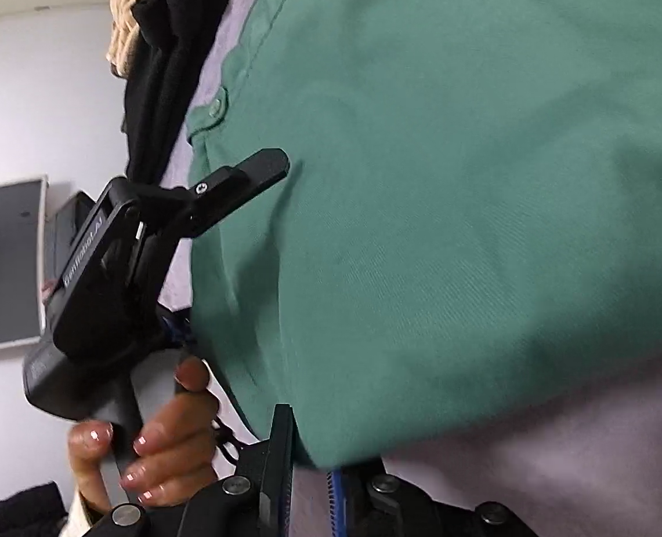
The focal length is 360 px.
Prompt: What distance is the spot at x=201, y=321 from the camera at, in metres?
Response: 0.194 m

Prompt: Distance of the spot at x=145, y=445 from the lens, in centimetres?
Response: 13.1 cm

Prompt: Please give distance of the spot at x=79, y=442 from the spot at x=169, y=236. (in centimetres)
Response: 11.4 cm

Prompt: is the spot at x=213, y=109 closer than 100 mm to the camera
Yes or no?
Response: no

